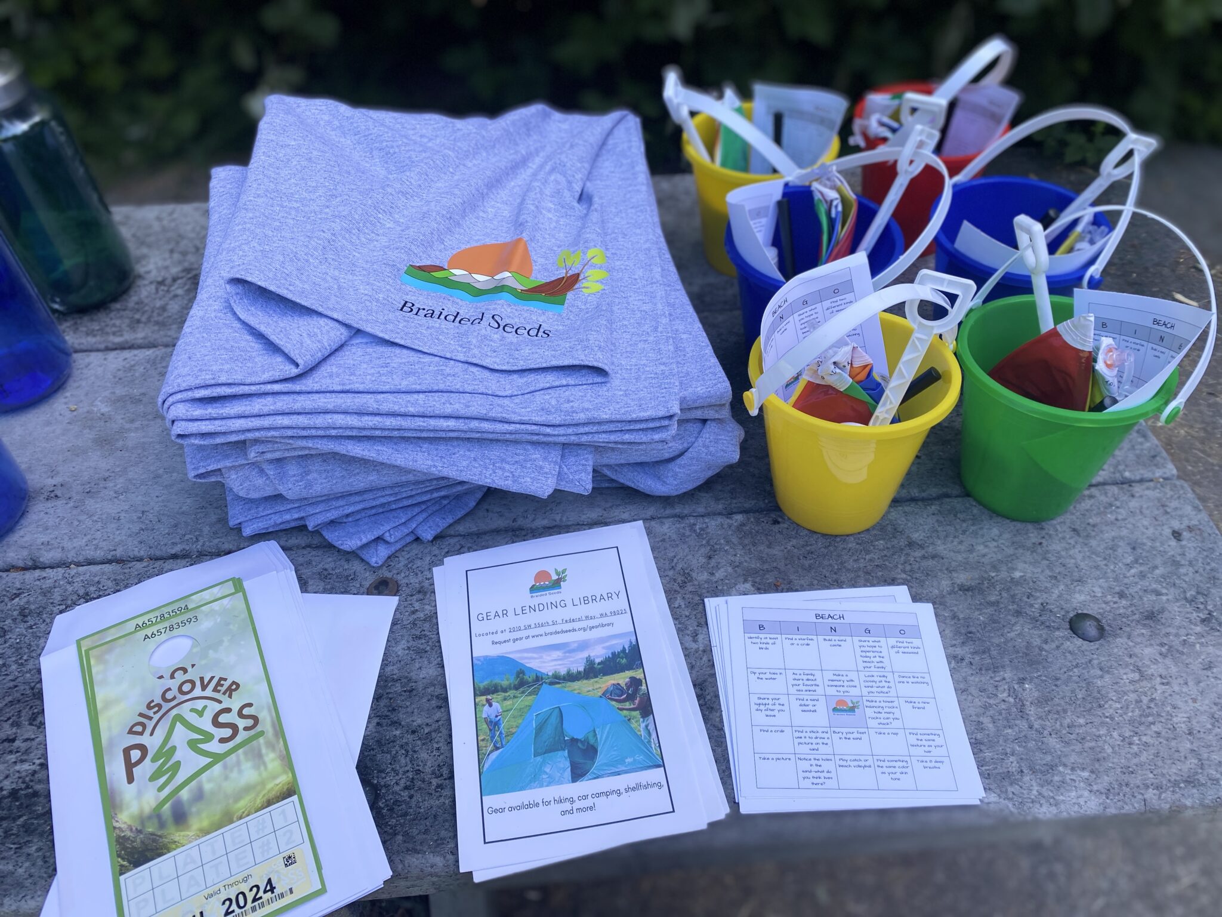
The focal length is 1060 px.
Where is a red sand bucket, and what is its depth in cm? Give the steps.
Location: (953, 165)
Edge pixels: (892, 214), (995, 36)
Size in pixels = sqrt((995 - 892)^2 + (214 - 36)^2) = 206 px
Actual size: about 17.1 cm
Depth = focal length * actual size / size in pixels = 1060 * 17.1 / 206 = 88.0 cm
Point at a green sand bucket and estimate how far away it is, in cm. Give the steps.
Location: (1024, 428)
Edge pixels: (987, 303), (1063, 511)
Size in pixels = sqrt((1063 - 987)^2 + (511 - 303)^2) = 221 px
Actual size: about 14.6 cm
Depth = focal length * actual size / size in pixels = 1060 * 14.6 / 221 = 70.0 cm
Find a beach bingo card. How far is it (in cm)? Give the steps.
Location: (845, 705)
Edge pixels: (732, 661), (974, 762)
Size in pixels = sqrt((974 - 732)^2 + (762 - 661)^2) = 262 px
Actual size: about 16.0 cm
Depth = focal length * actual size / size in pixels = 1060 * 16.0 / 262 = 64.7 cm
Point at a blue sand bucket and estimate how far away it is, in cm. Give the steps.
Location: (1035, 203)
Edge pixels: (937, 269), (1155, 137)
Size in pixels = sqrt((1155 - 937)^2 + (269 - 137)^2) = 255 px
Actual size: about 19.6 cm
Depth = focal length * actual size / size in pixels = 1060 * 19.6 / 255 = 81.5 cm
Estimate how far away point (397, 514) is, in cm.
73.9
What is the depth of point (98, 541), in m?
0.748
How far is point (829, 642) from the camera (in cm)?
67.1
